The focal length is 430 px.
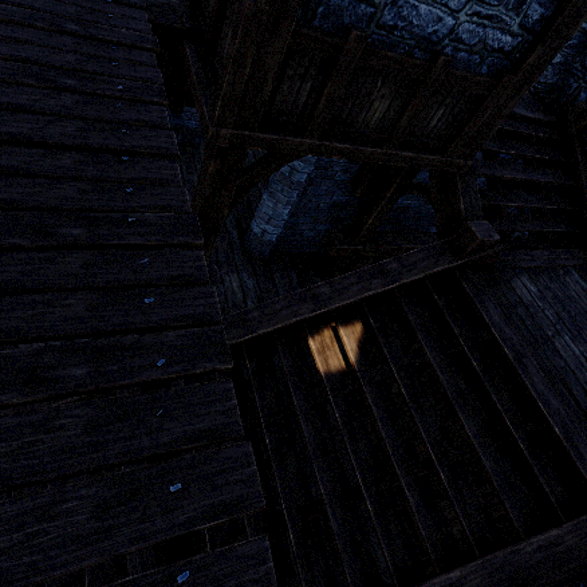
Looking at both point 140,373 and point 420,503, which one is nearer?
point 140,373

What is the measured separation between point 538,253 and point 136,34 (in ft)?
19.7

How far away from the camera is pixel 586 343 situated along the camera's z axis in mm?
5527

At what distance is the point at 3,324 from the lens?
6.36 feet

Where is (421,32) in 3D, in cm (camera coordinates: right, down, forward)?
(117, -240, 363)

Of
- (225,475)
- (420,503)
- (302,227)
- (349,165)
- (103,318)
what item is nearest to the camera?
(225,475)

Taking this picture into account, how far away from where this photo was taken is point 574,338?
5.50 meters

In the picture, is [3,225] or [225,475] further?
[3,225]

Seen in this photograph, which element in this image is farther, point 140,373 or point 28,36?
point 28,36

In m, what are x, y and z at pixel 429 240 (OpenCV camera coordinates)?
(2.83, -1.15, 8.76)

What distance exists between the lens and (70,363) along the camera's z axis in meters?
1.95

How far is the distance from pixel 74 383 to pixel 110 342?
23cm

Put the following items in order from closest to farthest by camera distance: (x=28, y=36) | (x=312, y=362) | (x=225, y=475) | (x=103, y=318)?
(x=225, y=475) < (x=103, y=318) < (x=28, y=36) < (x=312, y=362)

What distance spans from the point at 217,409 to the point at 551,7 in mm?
4679

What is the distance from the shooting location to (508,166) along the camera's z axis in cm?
639

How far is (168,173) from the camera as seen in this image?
283cm

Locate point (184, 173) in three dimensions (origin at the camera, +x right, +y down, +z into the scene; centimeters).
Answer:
(-232, -261, 895)

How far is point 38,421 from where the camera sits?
180cm

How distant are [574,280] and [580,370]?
178cm

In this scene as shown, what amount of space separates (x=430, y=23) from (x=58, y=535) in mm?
4329

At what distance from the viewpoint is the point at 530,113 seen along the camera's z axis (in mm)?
6748

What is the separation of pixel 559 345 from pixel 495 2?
397 cm

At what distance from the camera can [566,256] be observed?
21.6ft
